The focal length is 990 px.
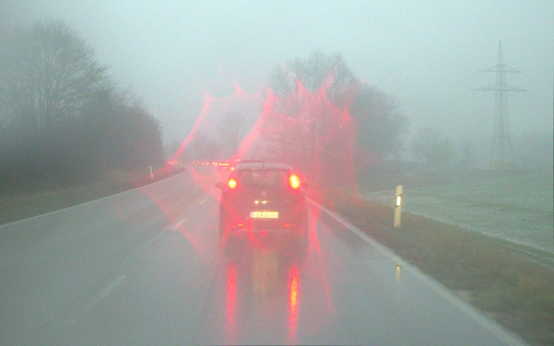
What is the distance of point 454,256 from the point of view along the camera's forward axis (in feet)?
48.8

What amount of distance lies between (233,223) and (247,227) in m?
0.25

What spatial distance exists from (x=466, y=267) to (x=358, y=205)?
758 centimetres

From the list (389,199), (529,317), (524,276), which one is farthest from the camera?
(389,199)

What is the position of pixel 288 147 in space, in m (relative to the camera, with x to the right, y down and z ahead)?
(0.24, -0.39, 17.79)

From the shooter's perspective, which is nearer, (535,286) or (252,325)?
(535,286)

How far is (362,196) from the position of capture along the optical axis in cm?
2085

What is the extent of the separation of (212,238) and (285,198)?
1.53 metres

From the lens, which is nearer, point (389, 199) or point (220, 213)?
point (220, 213)

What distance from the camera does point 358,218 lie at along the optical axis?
68.8ft

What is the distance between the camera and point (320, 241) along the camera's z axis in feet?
57.4

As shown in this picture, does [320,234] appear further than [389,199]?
No

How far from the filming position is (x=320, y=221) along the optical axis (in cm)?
1742

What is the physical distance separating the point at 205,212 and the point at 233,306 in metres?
1.75

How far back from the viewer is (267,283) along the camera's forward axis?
1740 centimetres

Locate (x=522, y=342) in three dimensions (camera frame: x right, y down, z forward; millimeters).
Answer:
(2092, 1449, 8348)

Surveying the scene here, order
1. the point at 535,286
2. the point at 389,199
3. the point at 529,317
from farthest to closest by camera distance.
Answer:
the point at 389,199 > the point at 535,286 > the point at 529,317

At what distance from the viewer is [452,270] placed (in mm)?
13375

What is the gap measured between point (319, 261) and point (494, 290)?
20.4ft

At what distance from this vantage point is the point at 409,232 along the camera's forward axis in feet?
67.6

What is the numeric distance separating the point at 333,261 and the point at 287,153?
2051 millimetres

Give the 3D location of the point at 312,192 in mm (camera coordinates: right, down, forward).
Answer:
(653, 400, 17431)

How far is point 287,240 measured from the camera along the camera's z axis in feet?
57.5
